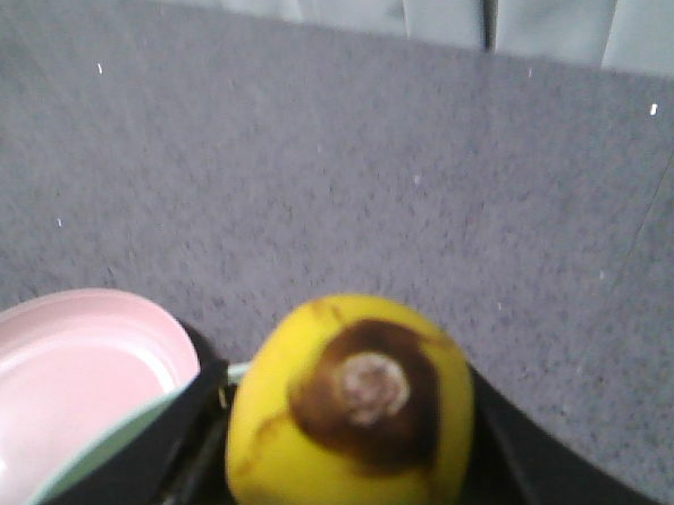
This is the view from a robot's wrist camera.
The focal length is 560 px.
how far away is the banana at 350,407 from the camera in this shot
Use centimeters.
~7.7 centimeters.
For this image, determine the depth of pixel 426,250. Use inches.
~15.3 inches.
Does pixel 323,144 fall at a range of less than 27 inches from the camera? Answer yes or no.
Yes.
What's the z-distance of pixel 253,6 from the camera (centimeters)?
~67.0 centimeters.
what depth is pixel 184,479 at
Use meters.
~0.080 meters.
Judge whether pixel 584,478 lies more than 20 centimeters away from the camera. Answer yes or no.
No.
